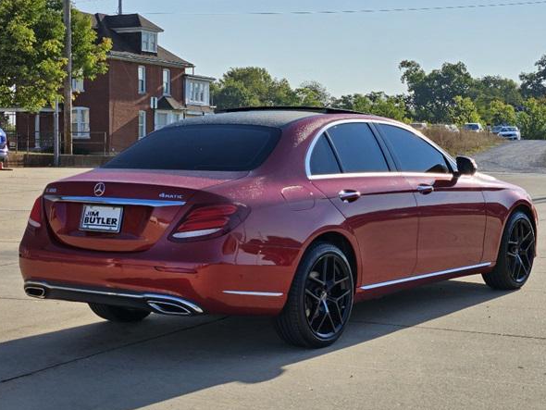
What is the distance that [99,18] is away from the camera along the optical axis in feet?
201

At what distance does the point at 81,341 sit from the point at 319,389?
2008mm

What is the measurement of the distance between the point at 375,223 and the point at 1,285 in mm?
3867

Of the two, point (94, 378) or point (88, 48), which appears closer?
point (94, 378)

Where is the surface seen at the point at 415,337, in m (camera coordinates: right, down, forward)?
(1.01, 0.94, 6.41)

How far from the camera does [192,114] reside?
6611 cm

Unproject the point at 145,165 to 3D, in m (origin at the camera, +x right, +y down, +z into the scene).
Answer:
(-0.88, -0.28, 6.27)

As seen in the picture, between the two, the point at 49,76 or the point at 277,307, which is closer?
the point at 277,307

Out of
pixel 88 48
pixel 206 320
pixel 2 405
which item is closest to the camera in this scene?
pixel 2 405

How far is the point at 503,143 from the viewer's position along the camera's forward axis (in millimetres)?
62933

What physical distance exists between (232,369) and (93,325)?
69.1 inches

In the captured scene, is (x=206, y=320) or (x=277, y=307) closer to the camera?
(x=277, y=307)

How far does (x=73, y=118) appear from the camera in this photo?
190 ft

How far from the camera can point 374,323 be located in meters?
6.90

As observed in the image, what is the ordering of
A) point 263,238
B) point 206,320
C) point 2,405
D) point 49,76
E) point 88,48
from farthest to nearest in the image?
point 88,48 → point 49,76 → point 206,320 → point 263,238 → point 2,405

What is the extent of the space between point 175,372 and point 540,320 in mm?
3130

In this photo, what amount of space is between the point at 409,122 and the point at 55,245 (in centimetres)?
6533

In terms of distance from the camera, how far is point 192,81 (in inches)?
2637

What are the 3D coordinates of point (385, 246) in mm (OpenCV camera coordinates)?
(826, 306, 6648)

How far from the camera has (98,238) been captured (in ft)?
18.6

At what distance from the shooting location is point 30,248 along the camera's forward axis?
5964 millimetres

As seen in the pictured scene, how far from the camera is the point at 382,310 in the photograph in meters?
7.45

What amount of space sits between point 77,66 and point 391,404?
142 feet
